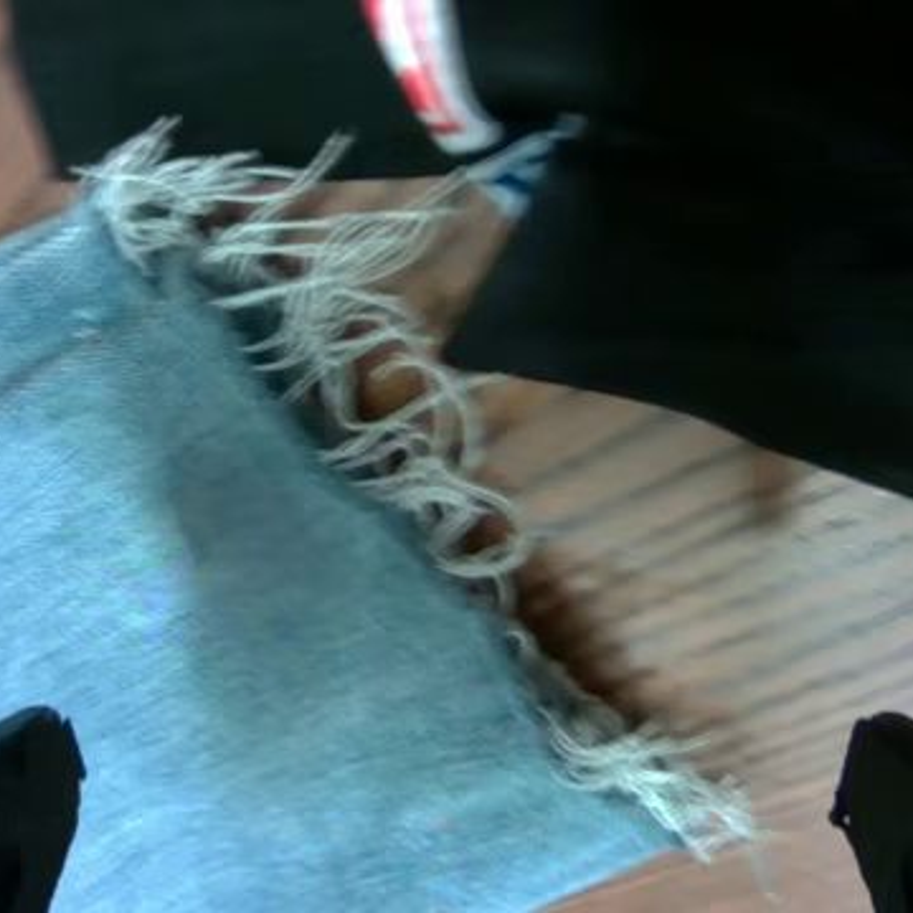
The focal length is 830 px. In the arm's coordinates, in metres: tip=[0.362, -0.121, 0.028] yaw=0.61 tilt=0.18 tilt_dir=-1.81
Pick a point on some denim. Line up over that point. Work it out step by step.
Denim: at (13, 511)
Where the gripper would land: (490, 564)
Error right in the image ≈ -0.079 m
Error up in the image ≈ 0.000 m
Image right, in the arm's axes = (cos(yaw), sin(yaw)) = (cos(0.61), sin(0.61)) = (0.820, 0.573)
Image up, in the arm's axes = (-sin(yaw), cos(yaw)) = (-0.573, 0.820)
Move = error right · image right + error up · image up = -0.079 · (0.820, 0.573) + 0.000 · (-0.573, 0.820) = (-0.065, -0.045) m
Target = tip + move = (0.362, -0.121) + (-0.065, -0.045) = (0.297, -0.166) m
Length of the move = √((-0.065)² + (-0.045)²) = 0.079 m
Already lined up (within 0.02 m)? 0.079 ≥ 0.02, so no
